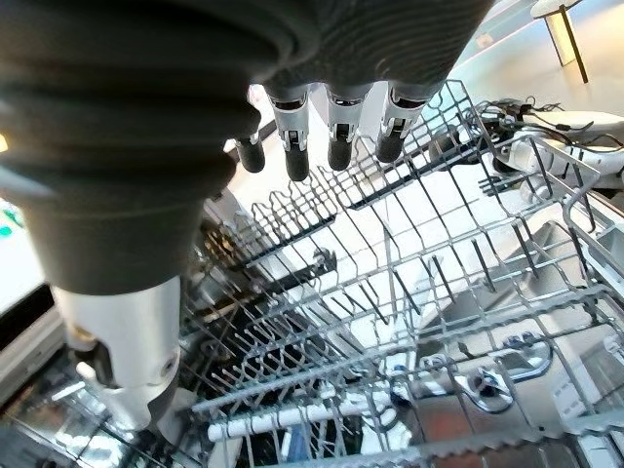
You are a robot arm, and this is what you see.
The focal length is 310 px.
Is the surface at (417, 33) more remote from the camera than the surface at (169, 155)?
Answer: yes
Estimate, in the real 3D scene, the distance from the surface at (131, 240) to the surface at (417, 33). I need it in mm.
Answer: 78
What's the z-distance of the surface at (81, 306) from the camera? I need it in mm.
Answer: 63
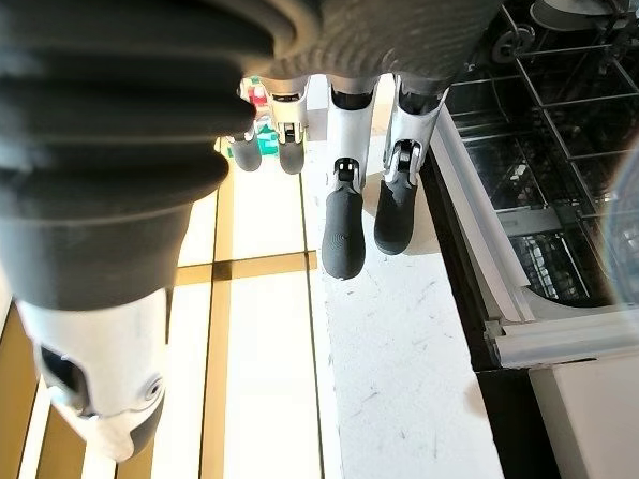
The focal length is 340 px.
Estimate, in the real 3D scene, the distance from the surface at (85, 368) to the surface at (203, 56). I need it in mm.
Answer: 58
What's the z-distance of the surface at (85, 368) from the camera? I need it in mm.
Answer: 61
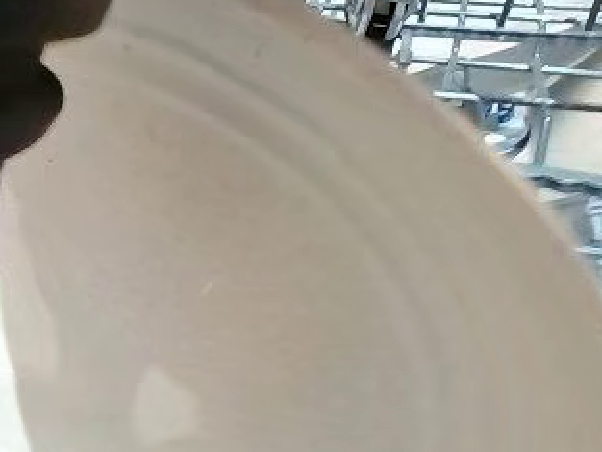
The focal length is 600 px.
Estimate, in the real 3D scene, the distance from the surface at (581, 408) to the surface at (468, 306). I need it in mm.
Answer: 18
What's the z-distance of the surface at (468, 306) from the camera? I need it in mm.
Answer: 79
